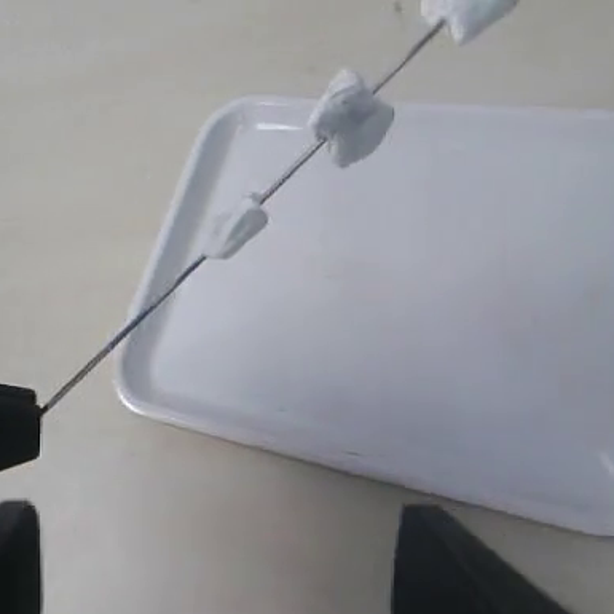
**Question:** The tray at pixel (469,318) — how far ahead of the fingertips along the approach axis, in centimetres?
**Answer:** It's 23.8 cm.

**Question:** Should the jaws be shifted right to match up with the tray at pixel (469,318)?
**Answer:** Yes

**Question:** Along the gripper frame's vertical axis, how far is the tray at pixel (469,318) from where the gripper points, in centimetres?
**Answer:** The gripper should go 3.9 cm down.

